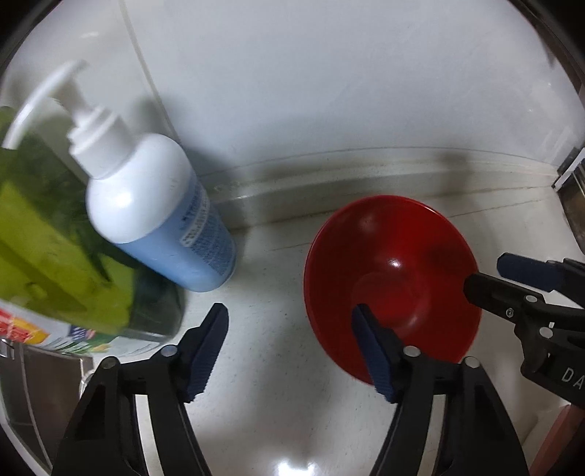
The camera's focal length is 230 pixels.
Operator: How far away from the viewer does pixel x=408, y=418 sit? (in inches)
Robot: ~1.7 inches
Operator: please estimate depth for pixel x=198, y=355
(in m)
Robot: ~0.074 meters
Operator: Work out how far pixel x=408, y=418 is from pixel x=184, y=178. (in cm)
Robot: ~12.7 centimeters
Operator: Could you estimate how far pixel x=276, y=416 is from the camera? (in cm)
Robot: ~14.1 centimeters
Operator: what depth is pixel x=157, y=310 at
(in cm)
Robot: ~14.0 centimeters
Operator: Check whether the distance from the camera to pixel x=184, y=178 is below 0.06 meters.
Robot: no
